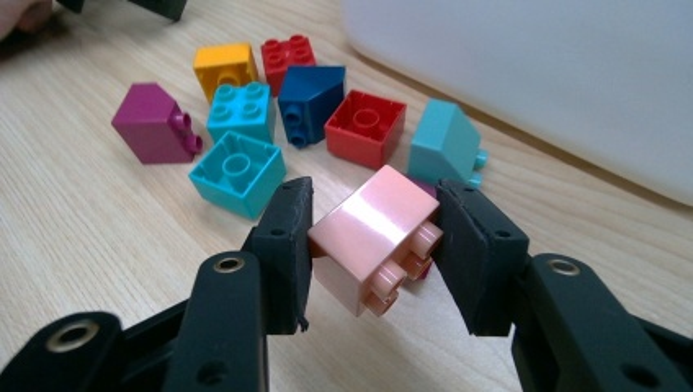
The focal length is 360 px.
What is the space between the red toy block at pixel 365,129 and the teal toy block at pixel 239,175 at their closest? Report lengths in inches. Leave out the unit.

0.9

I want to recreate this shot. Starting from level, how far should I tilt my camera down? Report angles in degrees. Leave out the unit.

55

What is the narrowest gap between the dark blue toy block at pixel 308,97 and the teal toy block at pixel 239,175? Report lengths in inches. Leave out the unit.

0.6

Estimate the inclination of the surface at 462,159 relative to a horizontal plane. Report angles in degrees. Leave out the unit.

48

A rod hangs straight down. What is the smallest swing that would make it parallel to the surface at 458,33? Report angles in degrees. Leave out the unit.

3

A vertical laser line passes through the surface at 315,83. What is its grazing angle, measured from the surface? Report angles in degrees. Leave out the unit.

88

